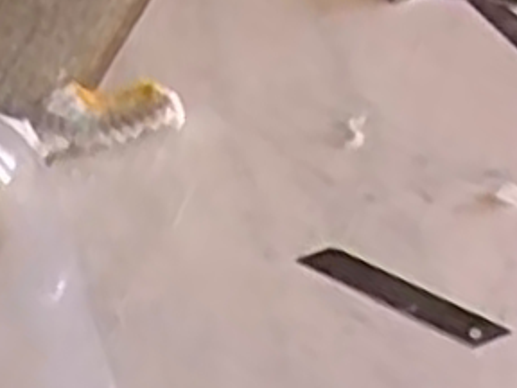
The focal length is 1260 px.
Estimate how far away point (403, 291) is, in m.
0.56
